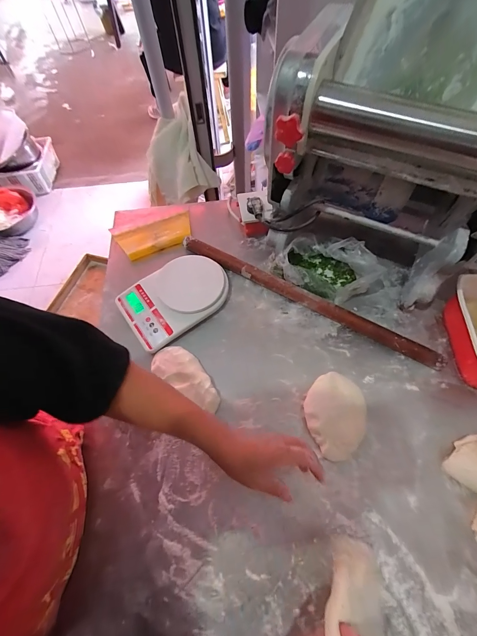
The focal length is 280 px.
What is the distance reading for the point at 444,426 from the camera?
0.472 meters

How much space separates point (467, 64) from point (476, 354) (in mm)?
404

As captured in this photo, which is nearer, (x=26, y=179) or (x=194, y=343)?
(x=194, y=343)

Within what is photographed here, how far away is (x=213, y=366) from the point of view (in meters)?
0.538

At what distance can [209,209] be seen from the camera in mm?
746

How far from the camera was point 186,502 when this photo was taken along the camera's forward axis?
17.30 inches

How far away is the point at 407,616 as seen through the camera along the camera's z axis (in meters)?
0.375

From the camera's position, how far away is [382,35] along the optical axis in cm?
38.0

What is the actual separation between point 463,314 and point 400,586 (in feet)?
1.376

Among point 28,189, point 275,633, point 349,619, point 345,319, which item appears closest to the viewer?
point 349,619

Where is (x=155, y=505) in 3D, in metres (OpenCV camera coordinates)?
(-0.129, 0.291, 0.439)

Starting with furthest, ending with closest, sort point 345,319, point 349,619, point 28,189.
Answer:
point 28,189
point 345,319
point 349,619

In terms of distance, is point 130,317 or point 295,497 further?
point 130,317

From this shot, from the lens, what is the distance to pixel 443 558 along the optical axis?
1.311 feet

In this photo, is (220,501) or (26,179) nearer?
(220,501)

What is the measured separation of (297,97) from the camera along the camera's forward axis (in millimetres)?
342

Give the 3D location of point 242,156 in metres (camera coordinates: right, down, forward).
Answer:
(0.012, -0.532, 0.930)

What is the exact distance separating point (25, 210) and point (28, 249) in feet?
1.061

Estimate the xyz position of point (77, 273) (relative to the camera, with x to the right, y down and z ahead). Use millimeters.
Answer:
(-639, -178, 1124)

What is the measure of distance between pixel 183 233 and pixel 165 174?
297mm

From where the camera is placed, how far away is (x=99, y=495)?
450 mm

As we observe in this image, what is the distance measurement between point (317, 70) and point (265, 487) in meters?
0.499

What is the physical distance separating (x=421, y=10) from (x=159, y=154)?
668mm
